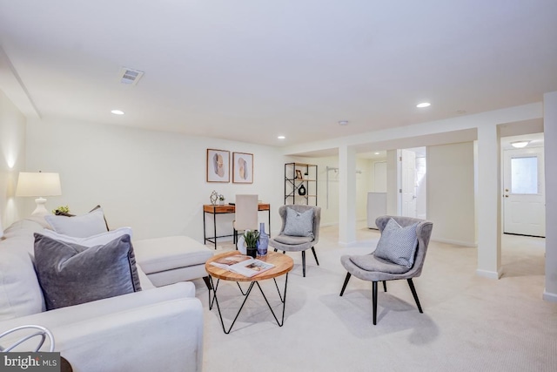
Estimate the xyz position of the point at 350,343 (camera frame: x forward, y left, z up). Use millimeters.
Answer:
(1919, -521, -1144)

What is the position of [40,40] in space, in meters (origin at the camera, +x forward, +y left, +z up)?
(1.72, 1.55, 0.95)

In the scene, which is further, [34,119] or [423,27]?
[34,119]

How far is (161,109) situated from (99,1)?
1.99 m

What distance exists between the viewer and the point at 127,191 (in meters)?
4.27

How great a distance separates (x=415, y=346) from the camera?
1893mm

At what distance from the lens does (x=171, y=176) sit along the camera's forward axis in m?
4.73

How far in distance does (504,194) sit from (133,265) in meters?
7.74

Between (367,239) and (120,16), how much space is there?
5.39 meters

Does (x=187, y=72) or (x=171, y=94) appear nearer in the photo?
(x=187, y=72)

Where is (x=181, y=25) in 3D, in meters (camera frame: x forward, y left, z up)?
(1.57, 0.58, 0.95)

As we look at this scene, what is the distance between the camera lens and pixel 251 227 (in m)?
3.13

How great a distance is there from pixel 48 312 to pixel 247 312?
155 centimetres

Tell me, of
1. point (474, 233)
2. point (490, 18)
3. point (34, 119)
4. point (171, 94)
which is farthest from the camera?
point (474, 233)

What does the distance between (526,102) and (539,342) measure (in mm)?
2471

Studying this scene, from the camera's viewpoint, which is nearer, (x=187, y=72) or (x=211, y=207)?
(x=187, y=72)

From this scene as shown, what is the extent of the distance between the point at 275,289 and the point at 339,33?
2.44m

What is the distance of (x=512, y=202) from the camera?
6.05 meters

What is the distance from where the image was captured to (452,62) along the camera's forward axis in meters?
2.03

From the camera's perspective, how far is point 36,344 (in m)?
0.92

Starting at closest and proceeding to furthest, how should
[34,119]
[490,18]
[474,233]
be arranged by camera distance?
[490,18]
[34,119]
[474,233]

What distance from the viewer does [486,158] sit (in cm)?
329

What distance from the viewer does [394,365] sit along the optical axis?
169 cm
